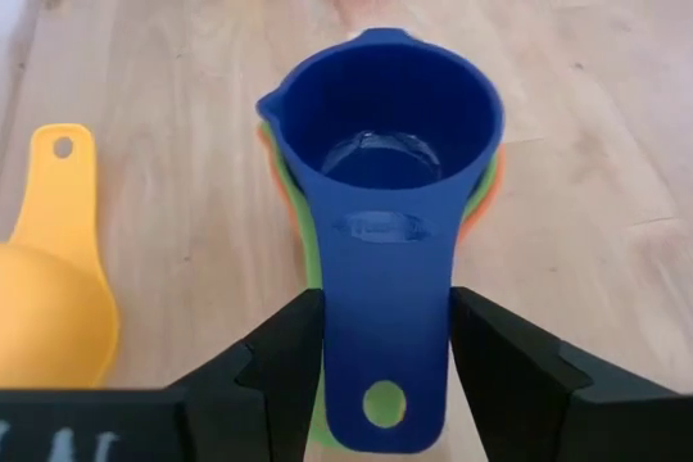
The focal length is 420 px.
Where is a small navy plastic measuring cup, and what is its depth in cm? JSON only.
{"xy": [383, 114], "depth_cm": 14.3}
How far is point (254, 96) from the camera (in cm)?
22.5
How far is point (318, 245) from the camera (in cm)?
10.3
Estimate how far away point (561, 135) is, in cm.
21.6
